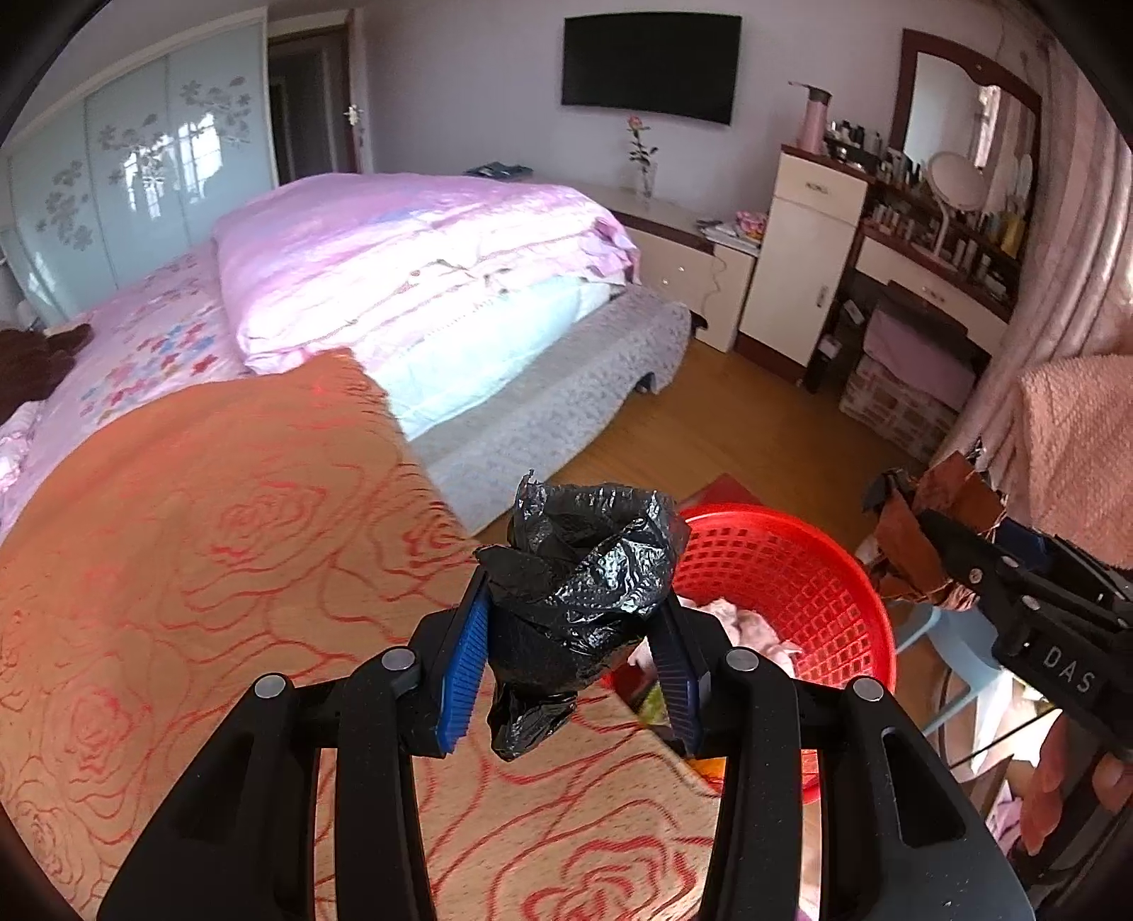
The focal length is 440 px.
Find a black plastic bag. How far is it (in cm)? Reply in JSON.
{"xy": [580, 580], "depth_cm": 8.9}
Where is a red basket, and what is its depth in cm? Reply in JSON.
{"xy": [757, 557], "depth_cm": 30.7}
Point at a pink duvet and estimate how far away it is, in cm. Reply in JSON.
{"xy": [363, 263], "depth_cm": 56.6}
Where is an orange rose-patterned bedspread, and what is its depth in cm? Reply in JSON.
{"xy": [234, 532], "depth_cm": 19.7}
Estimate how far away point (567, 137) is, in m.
1.76
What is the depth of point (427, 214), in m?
0.68
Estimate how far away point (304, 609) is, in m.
0.17
